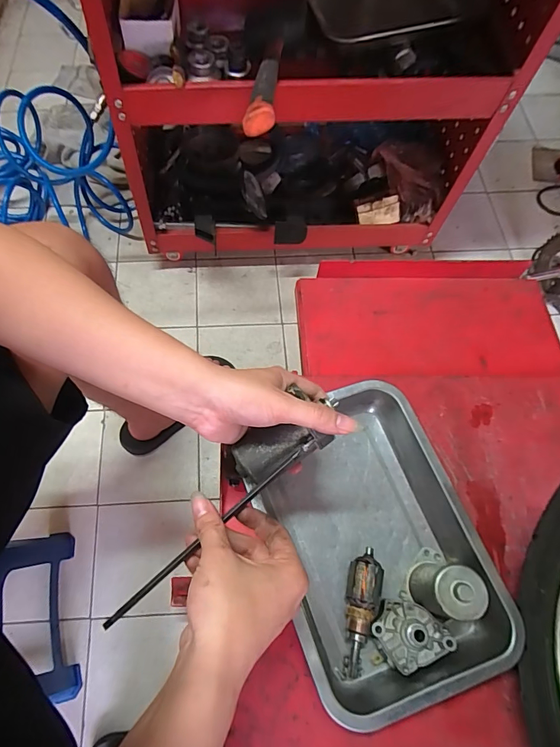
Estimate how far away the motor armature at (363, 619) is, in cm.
41.5
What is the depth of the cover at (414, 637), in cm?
41.5
